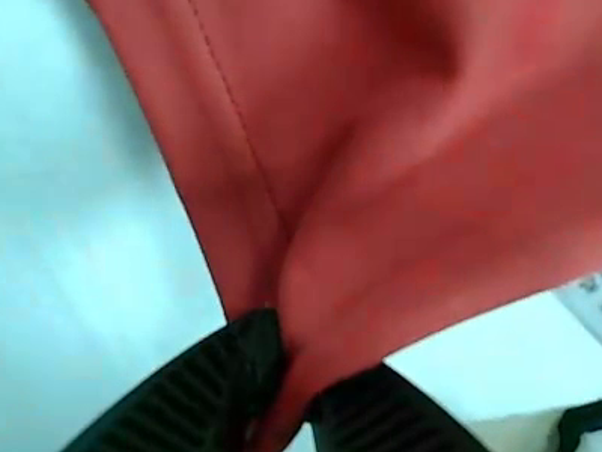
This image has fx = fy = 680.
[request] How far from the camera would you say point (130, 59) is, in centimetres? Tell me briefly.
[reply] The distance between the lens and point (130, 59) is 14.4 centimetres.
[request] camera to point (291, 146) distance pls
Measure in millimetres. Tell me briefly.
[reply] The distance between the lens and point (291, 146) is 151 millimetres.
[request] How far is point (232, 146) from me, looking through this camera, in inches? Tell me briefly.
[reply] The depth of point (232, 146) is 5.9 inches.
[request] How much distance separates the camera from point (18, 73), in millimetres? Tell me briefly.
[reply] Seen from the camera, point (18, 73) lies at a depth of 156 millimetres.
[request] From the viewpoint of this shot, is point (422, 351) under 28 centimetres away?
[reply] yes
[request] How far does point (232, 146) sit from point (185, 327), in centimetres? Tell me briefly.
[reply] Point (185, 327) and point (232, 146) are 6.2 centimetres apart.
